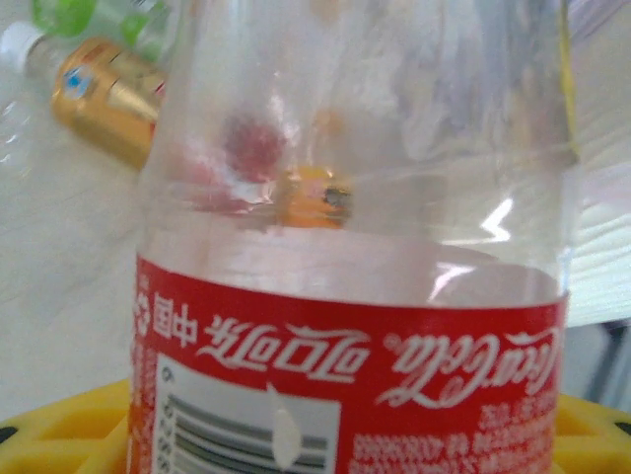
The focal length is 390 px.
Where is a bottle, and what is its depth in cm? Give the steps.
Position in the image: (108, 91)
Opposite edges: (60, 122), (107, 39)
Apparent size = √((107 - 60)² + (122 - 39)²) = 95 px
Real size ≈ 5.9 cm
Depth = focal length · real size / apparent size = 390 · 5.9 / 95 = 24.2 cm
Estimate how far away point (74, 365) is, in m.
0.217
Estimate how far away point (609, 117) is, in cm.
25.1
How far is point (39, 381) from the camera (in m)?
0.207
